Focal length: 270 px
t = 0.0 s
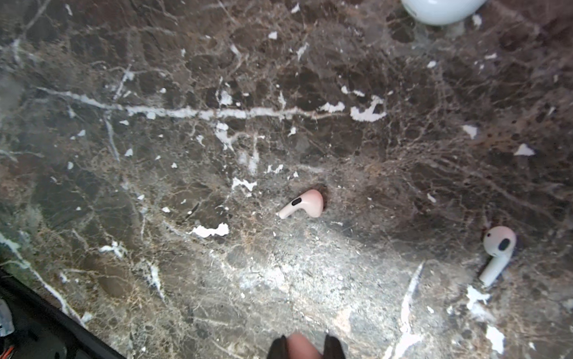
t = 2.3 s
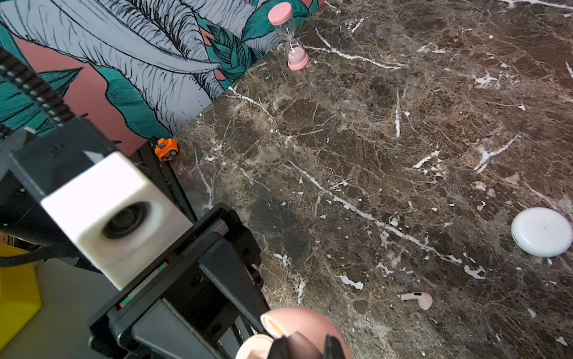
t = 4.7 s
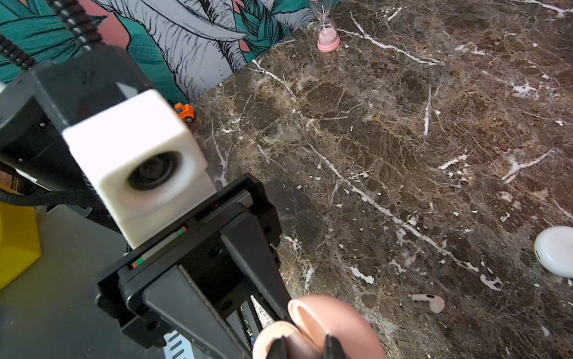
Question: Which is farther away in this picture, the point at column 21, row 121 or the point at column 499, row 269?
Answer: point at column 499, row 269

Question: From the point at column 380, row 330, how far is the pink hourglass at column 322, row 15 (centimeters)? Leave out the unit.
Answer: 48

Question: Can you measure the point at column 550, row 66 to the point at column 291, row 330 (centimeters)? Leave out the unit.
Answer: 50

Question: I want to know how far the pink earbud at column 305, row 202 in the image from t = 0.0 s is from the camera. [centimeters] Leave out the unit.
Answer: 17

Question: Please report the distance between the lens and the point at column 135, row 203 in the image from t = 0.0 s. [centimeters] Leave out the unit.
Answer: 23

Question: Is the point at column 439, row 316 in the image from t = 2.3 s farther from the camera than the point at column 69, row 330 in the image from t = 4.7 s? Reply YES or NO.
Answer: NO

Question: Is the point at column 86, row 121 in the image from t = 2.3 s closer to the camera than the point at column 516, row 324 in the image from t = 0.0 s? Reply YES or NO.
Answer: YES

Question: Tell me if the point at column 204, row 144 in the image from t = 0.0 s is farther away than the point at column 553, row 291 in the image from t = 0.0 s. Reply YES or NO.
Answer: YES

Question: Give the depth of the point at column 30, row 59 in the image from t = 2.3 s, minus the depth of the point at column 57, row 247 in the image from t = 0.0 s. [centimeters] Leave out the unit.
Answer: 20

